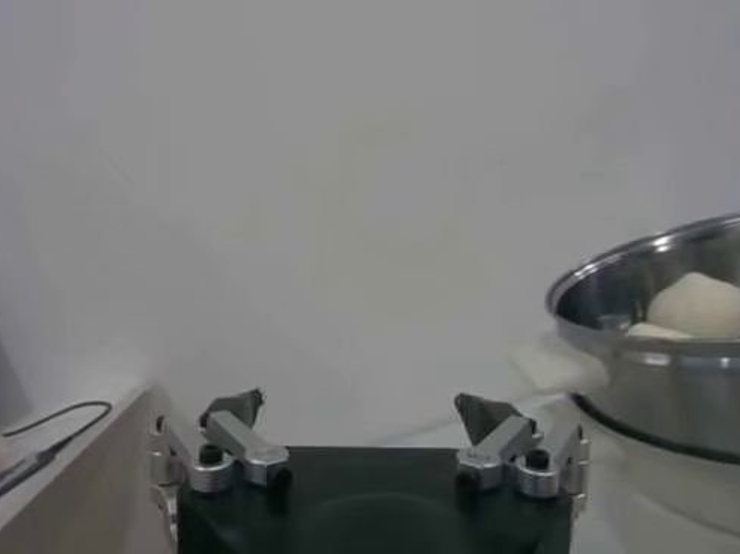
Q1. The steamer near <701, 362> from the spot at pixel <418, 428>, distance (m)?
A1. Straight line: 0.487 meters.

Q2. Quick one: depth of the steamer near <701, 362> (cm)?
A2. Close to 27.5 centimeters.

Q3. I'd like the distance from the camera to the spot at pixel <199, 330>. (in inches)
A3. 27.3 inches from the camera.

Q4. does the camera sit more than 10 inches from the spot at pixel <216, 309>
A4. Yes

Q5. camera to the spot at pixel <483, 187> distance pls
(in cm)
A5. Close to 66.4 centimeters.

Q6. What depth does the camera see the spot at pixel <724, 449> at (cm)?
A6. Somewhere near 28.4 centimeters.

